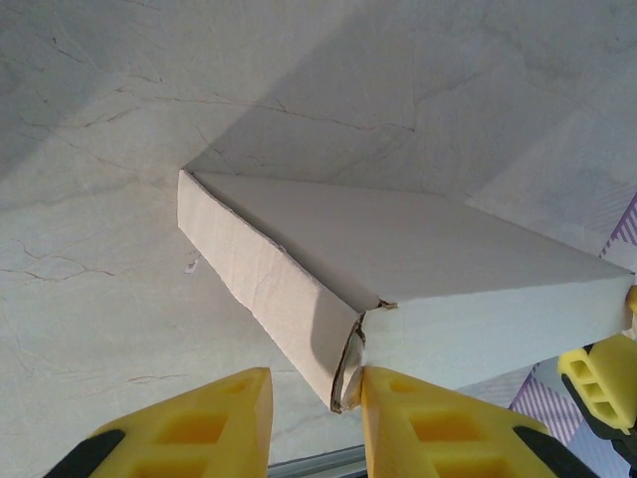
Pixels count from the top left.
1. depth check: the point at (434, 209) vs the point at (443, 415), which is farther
the point at (434, 209)
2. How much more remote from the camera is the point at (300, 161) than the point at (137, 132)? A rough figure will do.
5 centimetres
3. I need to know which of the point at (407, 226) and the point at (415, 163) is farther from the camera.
the point at (415, 163)
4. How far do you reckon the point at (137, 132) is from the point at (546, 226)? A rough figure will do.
42 centimetres
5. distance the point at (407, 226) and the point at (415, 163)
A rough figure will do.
11 centimetres
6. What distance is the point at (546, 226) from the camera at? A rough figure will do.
42 centimetres
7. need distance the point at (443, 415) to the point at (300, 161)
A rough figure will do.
16 centimetres
